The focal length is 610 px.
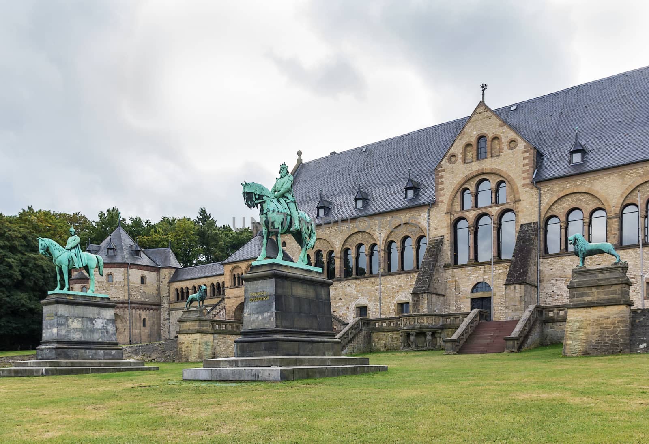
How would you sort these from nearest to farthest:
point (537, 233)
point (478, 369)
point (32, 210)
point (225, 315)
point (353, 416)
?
point (353, 416)
point (478, 369)
point (537, 233)
point (225, 315)
point (32, 210)

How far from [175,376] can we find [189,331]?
1934 centimetres

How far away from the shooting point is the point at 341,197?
52.2 m

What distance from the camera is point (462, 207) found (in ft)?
140

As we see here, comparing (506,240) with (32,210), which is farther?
(32,210)

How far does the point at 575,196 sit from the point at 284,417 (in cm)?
3212

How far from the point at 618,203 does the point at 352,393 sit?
93.0 ft

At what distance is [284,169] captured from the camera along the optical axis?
797 inches

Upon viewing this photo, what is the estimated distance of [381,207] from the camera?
47.6 m

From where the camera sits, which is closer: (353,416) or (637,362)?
(353,416)

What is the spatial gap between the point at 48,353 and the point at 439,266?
83.5ft

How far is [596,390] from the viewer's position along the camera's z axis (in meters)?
12.3

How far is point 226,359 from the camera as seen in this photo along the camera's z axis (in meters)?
17.8

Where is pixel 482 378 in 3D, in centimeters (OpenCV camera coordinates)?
(403, 398, 1561)

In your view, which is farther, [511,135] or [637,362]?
[511,135]

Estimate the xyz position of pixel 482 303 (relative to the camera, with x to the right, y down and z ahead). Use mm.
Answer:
(10429, 5382, 40469)

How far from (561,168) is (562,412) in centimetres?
3122

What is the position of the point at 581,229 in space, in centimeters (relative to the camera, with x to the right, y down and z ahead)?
(1551, 48, 3697)

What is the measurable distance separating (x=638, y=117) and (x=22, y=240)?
53.4m

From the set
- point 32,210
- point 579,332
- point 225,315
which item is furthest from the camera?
point 32,210

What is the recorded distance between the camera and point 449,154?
4341cm

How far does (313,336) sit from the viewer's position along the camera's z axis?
18.7 metres

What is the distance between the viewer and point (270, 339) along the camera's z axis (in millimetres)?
17406
